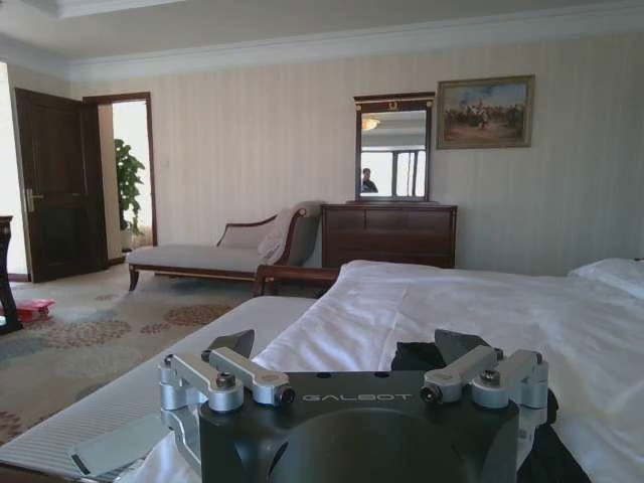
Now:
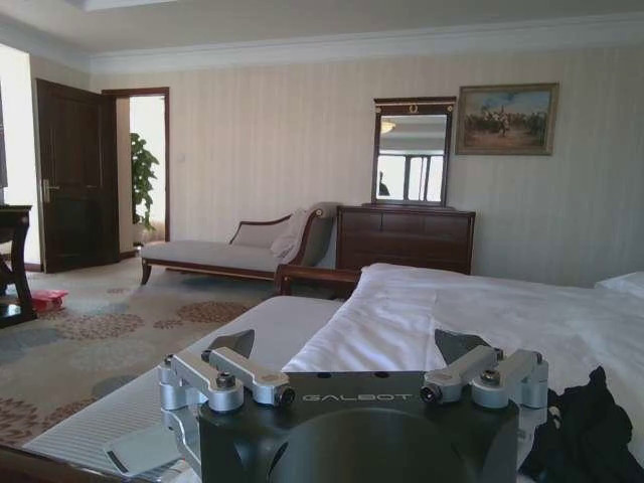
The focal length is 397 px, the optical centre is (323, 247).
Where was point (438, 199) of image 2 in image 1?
[422, 194]
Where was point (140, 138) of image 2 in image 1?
[125, 144]
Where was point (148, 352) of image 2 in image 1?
[134, 357]
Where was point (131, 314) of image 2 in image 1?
[118, 320]
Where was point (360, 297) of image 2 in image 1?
[333, 294]
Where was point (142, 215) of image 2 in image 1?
[130, 221]
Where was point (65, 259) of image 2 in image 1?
[52, 267]
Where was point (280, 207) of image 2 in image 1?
[265, 208]
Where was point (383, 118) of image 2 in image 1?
[365, 115]
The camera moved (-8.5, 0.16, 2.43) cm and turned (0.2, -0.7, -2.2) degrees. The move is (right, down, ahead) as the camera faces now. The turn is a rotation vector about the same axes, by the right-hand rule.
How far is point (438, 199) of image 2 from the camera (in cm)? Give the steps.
In image 1: (422, 194)
Lens distortion: small
Without the rotation = (422, 194) rotated by (-0.2, 0.7, 2.2) degrees = (429, 199)
Disparity in x = 429 − 438 = -9 px, too small to triangulate
Depth by eye ≈ 369.4 cm
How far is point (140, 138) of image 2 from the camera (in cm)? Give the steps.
In image 1: (125, 144)
Lens distortion: small
Without the rotation = (125, 144) rotated by (-0.2, 0.7, 2.2) degrees = (135, 139)
Disparity in x = 135 − 140 = -5 px, too small to triangulate
Depth by eye ≈ 494.4 cm
